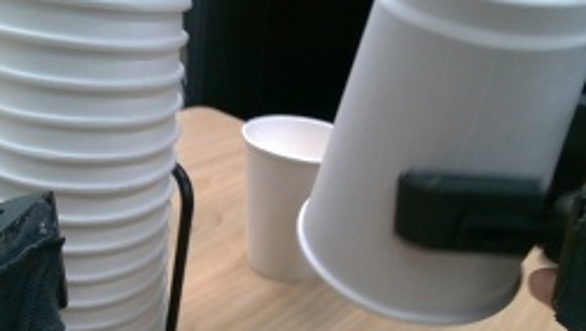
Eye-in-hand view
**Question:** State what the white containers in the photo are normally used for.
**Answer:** holding drinks

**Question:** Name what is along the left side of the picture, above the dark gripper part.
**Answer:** a stack of white cups

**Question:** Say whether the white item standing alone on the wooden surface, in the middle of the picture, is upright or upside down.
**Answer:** upright

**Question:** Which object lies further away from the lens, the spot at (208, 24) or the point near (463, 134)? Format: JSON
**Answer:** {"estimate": "spot at (208, 24)"}

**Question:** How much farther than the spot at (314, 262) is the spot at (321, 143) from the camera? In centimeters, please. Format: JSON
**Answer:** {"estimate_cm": 21.4}

